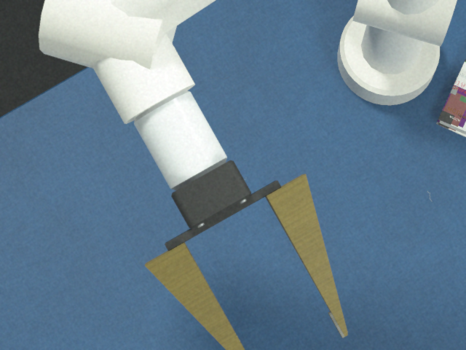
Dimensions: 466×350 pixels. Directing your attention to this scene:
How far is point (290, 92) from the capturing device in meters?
1.312

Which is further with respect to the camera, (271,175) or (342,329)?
(271,175)

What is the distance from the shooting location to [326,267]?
3.044 feet

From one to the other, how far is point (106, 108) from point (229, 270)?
206mm

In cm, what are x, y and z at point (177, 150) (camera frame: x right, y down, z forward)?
(-3.9, -1.7, 91.1)

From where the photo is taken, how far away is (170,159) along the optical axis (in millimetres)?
914

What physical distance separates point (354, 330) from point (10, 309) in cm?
32.9

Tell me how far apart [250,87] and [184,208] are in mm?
427

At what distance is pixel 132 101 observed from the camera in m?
0.909

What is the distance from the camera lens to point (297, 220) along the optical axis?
0.924 m

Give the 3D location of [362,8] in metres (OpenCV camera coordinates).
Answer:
(0.114, -0.146, 1.147)

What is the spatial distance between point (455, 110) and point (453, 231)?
12.1 cm

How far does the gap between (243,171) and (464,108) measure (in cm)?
22.8

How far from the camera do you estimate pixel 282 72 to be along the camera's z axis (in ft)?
4.325

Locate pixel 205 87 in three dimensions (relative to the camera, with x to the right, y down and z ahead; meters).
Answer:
(-0.027, -0.088, 1.312)

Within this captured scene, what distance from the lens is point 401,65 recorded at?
1.263 m

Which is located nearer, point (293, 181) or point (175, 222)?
point (293, 181)

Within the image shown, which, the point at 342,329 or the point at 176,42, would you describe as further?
the point at 176,42

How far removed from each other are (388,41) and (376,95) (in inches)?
3.48

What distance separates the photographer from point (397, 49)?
1221 mm

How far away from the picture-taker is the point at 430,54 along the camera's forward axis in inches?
50.74
